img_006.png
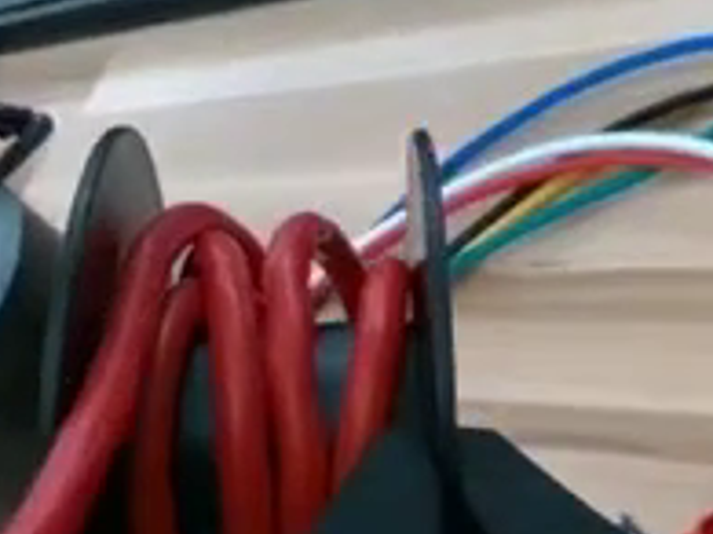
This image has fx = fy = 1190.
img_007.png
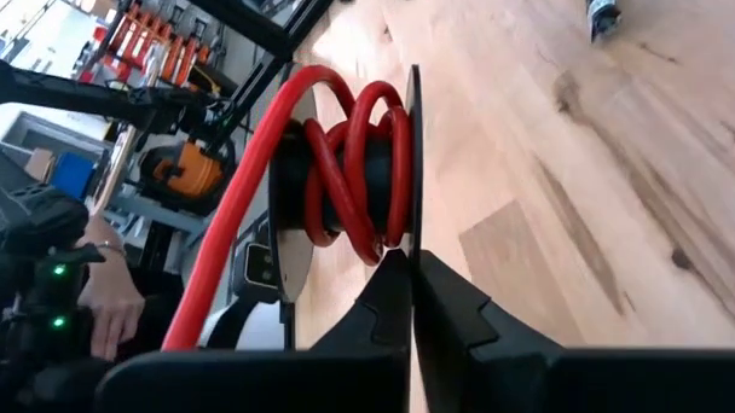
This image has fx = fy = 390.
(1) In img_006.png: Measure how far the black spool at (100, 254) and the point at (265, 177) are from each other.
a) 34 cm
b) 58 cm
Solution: a
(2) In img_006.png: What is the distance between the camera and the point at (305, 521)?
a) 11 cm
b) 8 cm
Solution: a
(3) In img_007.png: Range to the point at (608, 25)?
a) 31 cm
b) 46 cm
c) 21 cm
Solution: c
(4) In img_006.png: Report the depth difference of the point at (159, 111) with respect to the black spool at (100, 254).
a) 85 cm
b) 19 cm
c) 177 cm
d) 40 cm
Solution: d
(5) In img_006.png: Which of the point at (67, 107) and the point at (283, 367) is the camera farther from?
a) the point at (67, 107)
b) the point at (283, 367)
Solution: a
